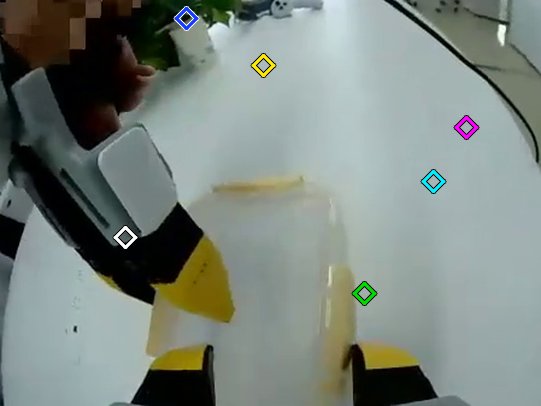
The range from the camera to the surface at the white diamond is 0.072m.
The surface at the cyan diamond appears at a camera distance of 0.199m.
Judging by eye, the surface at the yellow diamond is 0.399m from the camera.
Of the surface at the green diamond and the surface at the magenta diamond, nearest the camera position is the surface at the green diamond.
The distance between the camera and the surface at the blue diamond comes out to 0.412m.
